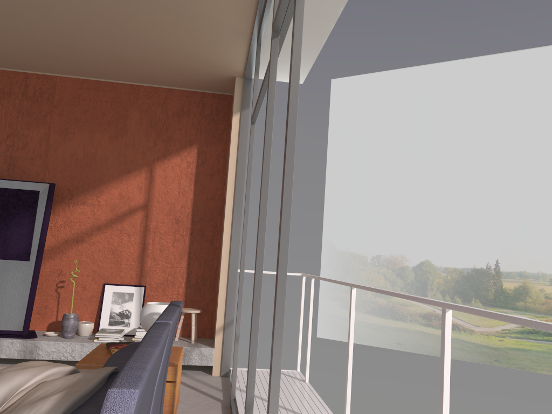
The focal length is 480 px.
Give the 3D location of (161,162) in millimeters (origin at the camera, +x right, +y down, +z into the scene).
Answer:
(-1334, -518, 5565)

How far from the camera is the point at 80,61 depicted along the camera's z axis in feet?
16.6

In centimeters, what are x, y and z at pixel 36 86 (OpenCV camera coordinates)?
(-273, -138, 546)

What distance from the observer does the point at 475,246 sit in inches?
768

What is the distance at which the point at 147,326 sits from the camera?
2.78 m

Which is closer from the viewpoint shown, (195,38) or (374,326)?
(195,38)

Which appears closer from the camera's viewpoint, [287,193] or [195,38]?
[287,193]

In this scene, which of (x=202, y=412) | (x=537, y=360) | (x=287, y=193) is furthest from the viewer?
(x=537, y=360)

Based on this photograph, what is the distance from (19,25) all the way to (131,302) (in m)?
2.97

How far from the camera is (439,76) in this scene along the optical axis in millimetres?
21194

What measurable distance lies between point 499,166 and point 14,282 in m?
18.9

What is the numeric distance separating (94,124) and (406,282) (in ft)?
57.9

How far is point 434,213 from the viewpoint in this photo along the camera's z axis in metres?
20.5

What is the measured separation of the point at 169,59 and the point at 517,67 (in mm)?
18797

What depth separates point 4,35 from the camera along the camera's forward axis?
4560 mm

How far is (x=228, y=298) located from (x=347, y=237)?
1799 centimetres

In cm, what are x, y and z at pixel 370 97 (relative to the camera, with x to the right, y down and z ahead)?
(449, -521, 2280)

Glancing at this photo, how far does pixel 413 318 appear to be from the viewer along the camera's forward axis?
20435 mm

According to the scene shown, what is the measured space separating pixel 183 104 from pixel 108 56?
1.05 metres

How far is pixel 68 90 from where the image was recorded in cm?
550

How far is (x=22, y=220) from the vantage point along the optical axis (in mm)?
4898

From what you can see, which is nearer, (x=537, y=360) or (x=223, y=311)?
(x=223, y=311)

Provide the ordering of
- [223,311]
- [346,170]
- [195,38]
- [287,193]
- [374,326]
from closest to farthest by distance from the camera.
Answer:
[287,193] < [195,38] < [223,311] < [374,326] < [346,170]
